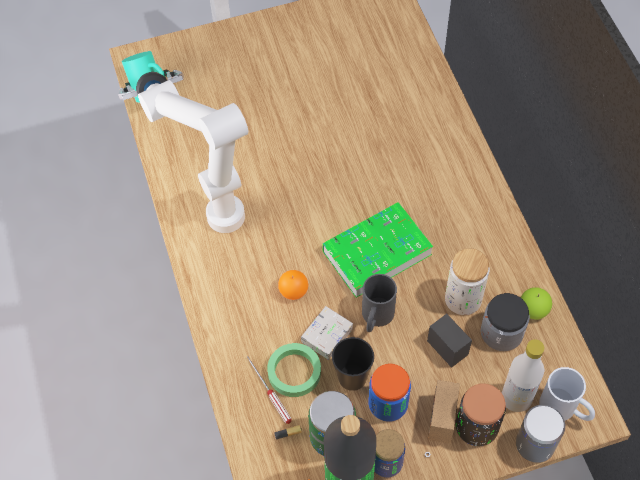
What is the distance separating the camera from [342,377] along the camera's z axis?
2008 mm

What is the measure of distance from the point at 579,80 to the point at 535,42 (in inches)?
8.01

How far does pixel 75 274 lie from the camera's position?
306.1 centimetres

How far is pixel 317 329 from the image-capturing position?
2.109 m

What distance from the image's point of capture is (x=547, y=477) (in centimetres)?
274.0

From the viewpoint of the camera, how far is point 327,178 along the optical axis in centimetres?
231.9

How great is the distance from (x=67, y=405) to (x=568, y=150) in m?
1.474

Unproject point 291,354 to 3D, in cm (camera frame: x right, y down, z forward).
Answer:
(-5.6, 22.5, 210.9)

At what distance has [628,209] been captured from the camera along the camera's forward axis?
2.088 meters

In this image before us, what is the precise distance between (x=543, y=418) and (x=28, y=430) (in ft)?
4.890

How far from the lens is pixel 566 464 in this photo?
2.756 m

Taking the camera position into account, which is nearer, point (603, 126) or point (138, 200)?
point (603, 126)

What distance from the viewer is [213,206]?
221.2 centimetres

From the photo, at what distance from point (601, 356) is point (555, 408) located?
50.4 cm

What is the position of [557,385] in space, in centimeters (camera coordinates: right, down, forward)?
(45.4, 27.8, 205.0)

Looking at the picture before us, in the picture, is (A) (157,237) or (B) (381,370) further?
(A) (157,237)

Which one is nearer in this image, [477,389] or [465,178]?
[477,389]
